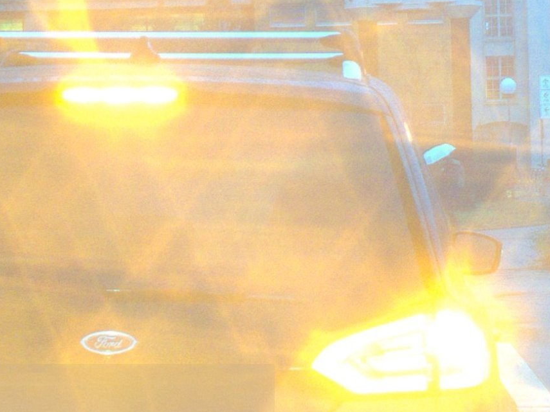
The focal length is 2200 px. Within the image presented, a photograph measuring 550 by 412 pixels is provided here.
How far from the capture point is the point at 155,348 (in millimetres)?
4761

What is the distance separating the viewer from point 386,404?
4799 millimetres

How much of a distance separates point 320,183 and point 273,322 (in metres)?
0.32

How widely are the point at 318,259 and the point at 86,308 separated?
51 centimetres

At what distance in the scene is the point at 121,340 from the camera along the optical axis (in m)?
4.75

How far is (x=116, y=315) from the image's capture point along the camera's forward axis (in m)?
4.76

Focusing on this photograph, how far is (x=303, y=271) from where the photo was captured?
478 centimetres

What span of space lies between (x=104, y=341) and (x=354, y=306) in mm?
542

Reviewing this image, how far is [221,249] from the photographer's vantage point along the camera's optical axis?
477 cm

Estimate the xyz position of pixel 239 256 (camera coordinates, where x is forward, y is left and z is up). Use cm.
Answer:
(476, 8, -11)

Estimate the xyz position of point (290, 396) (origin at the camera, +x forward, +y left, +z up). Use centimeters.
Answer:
(477, -3, -41)

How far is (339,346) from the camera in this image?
4770mm

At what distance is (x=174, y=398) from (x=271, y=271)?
0.34 metres

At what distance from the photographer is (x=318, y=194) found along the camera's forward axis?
4760mm

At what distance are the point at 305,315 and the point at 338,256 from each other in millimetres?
149

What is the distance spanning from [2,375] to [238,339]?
512 mm

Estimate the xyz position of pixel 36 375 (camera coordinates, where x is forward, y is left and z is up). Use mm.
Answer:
(4764, 510, -360)

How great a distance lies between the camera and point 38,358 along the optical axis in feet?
15.6
